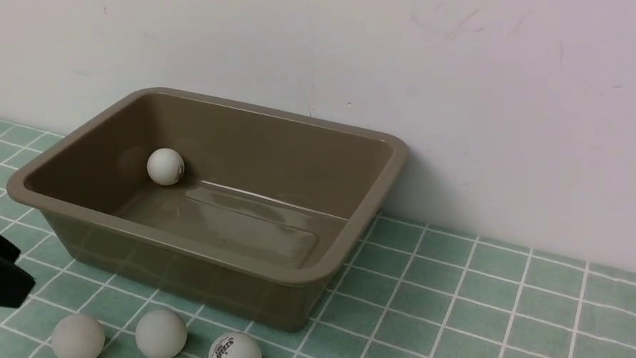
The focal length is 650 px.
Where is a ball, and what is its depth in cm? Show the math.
Position in the image: (162, 329)
Edge pixels: (135, 334), (186, 334)
Span in pixels = 186 - 135 = 51 px
Real span ≈ 3.9 cm
Distance = focal length * real span / span in pixels = 650 * 3.9 / 51 = 49.7 cm
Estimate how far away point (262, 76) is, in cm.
63.8
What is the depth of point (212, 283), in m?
0.529
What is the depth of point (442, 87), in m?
0.562
